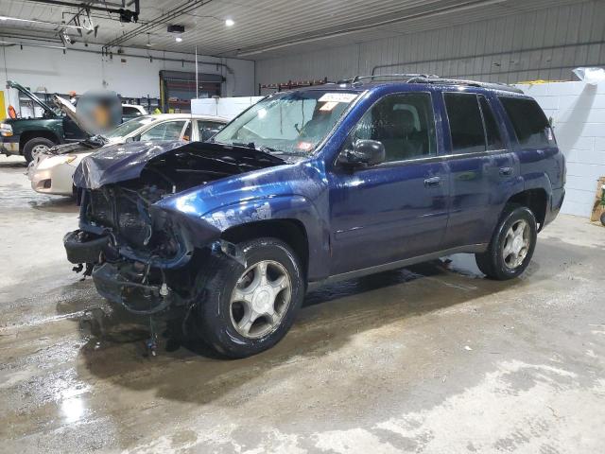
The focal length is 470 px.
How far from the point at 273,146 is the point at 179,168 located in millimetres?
701

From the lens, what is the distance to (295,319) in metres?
3.55

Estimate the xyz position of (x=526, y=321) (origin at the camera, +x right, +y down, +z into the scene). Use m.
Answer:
(1.80, 0.76, 3.82)

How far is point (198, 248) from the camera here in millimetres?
2812

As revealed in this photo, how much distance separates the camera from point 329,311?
12.7 feet

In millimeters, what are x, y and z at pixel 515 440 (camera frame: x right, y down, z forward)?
(1051, 1051, 2340)

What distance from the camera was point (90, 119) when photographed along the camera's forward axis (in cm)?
835

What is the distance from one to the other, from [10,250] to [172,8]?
10.5m

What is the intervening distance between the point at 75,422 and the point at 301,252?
63.3 inches

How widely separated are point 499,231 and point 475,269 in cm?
86

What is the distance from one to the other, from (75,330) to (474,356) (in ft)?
9.24

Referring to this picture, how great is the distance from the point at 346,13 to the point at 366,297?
11.6m

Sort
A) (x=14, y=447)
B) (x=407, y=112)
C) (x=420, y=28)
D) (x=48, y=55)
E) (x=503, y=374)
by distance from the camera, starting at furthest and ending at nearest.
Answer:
(x=48, y=55)
(x=420, y=28)
(x=407, y=112)
(x=503, y=374)
(x=14, y=447)

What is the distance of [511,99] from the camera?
445 cm

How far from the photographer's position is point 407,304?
4082 mm

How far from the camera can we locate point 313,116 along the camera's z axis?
3.53 m

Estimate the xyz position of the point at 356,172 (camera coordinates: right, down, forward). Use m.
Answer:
(0.37, -0.37, 3.25)

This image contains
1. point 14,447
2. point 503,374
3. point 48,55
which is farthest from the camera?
point 48,55

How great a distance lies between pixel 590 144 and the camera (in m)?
8.36

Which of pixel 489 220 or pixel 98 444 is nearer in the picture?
pixel 98 444

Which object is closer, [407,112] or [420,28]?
[407,112]

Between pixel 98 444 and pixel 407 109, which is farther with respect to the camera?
pixel 407 109

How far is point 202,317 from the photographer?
2.79 m
